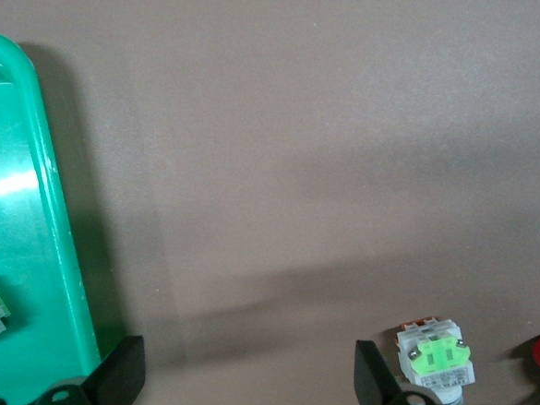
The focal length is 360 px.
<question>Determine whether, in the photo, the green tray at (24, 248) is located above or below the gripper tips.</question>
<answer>above</answer>
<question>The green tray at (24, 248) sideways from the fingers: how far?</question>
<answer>0.149 m left</answer>
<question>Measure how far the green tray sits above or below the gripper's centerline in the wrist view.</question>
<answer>0.042 m up</answer>
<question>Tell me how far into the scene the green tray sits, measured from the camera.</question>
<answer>about 0.227 m</answer>
